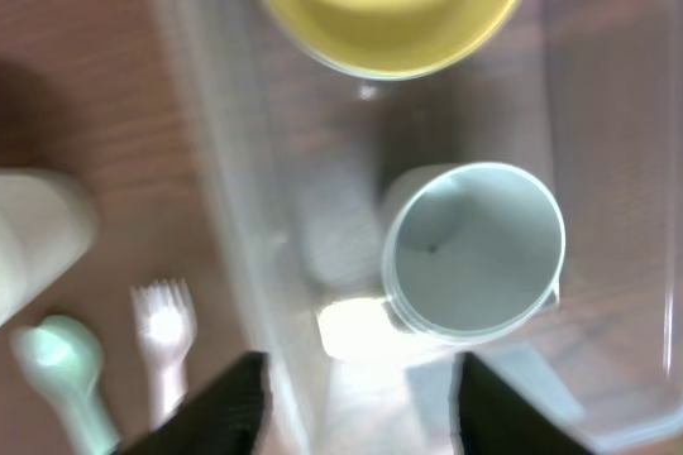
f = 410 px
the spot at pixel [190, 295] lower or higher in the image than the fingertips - Higher.
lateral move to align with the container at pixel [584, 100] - Right 14 centimetres.
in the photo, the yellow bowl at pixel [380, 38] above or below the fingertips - Above.
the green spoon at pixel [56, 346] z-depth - 25 centimetres.
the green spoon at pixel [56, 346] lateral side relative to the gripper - Left.
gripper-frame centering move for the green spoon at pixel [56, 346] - Go 18 centimetres to the left and 10 centimetres down.
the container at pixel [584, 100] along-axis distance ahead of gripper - 18 centimetres.
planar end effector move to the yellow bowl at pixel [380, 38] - Right 1 centimetre, then up 7 centimetres.
